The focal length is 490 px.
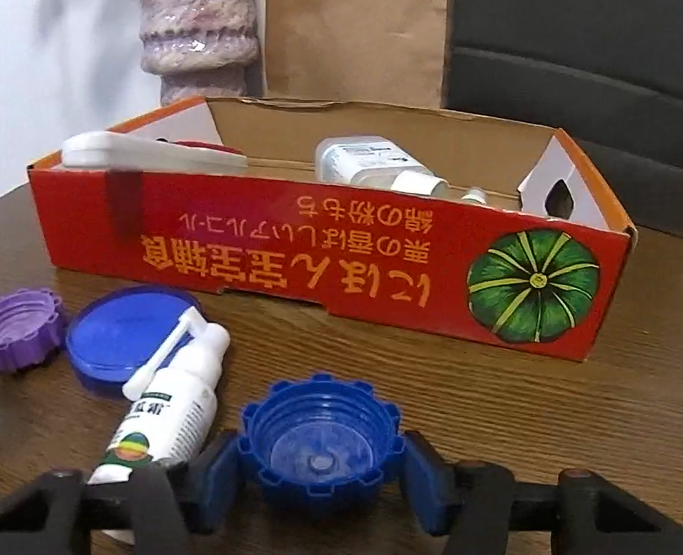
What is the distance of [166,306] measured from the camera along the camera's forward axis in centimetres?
21.5

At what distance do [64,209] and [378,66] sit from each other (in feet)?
1.042

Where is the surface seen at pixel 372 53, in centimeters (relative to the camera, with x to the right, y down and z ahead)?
(3.1, -21.9, 43.4)

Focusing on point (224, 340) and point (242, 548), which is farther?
point (224, 340)

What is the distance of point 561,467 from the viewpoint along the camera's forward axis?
0.520 ft

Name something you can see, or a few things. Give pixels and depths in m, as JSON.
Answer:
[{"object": "white spray bottle", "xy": [171, 405], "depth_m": 0.145}, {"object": "dark blue ridged cap", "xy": [321, 444], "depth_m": 0.138}, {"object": "red cardboard box", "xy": [321, 248], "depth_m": 0.218}]

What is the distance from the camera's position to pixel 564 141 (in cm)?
33.1

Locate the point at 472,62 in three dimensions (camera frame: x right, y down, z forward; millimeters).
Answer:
(113, -187, 378)

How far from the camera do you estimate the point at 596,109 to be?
35.8cm

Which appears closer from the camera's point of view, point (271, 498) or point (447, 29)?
point (271, 498)

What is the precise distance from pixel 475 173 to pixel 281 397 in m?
0.315

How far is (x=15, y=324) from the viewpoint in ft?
0.651

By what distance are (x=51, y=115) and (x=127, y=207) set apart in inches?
25.15

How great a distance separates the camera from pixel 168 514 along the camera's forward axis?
70mm

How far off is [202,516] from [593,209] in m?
0.228

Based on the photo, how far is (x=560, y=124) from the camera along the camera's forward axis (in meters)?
0.376

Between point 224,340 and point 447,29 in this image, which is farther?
point 447,29

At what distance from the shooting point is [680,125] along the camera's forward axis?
0.331 metres
